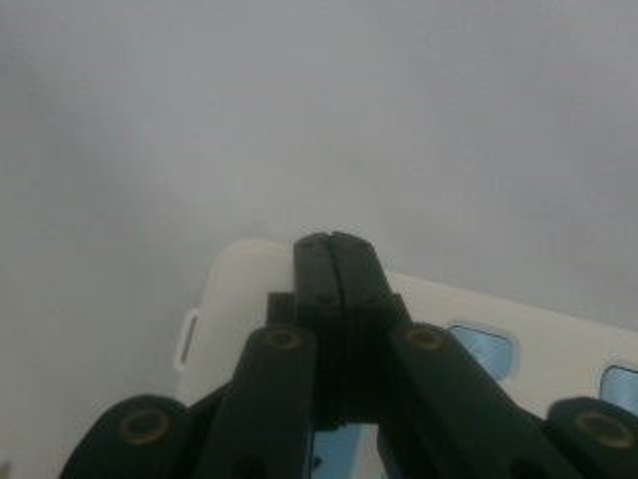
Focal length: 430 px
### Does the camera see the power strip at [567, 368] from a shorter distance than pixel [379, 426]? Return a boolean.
false

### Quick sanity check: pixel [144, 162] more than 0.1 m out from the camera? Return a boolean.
true

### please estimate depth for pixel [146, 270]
0.146 m

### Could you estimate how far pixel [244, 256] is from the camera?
0.119 m

